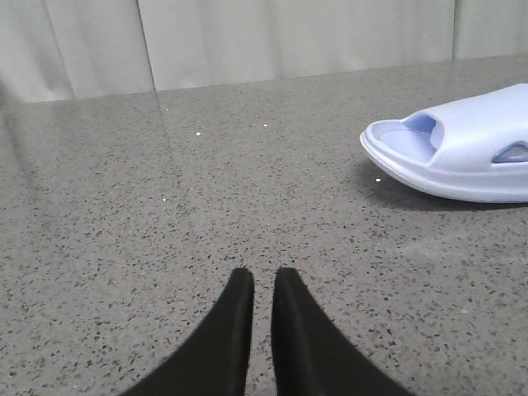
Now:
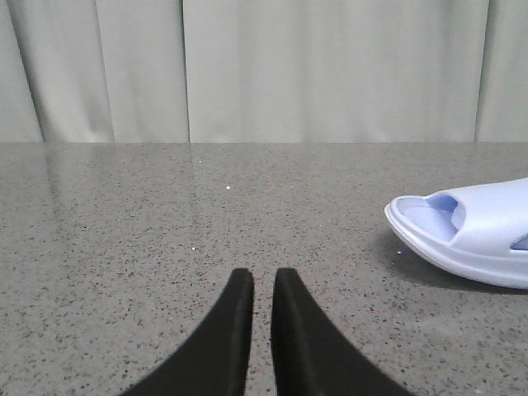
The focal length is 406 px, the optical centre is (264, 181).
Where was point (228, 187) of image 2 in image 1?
[198, 133]
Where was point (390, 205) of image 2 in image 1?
[365, 132]
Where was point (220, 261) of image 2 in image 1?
[193, 210]
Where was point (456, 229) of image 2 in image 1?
[435, 149]
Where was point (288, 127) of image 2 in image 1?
[258, 64]
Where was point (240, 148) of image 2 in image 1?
[209, 91]
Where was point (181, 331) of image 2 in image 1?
[155, 284]
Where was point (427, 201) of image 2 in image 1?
[404, 124]
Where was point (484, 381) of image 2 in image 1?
[470, 300]
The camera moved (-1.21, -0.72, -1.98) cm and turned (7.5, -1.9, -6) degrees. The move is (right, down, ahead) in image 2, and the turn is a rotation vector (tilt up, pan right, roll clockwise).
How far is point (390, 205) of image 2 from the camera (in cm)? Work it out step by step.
In image 1: (365, 132)
Lens distortion: small
Without the rotation = (365, 132) rotated by (-7.5, 1.9, 6) degrees = (381, 197)
Parallax in x = 381 - 390 = -9 px, too small to triangulate
Estimated depth ≈ 31.5 cm
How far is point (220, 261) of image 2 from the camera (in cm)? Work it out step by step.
In image 1: (193, 210)
Lens distortion: small
Without the rotation = (193, 210) rotated by (-7.5, 1.9, 6) degrees = (200, 257)
Parallax in x = 200 - 220 = -20 px
Pixels from centre = 200 - 264 = -64 px
Depth = (focal length · move right - pixels from centre · move ahead) / parallax = (406 · (-1.21) - (-64) · (-1.98)) / (-20) = (-491.26 - 126.72) / (-20) = -617.98 / (-20) = 30.9 cm
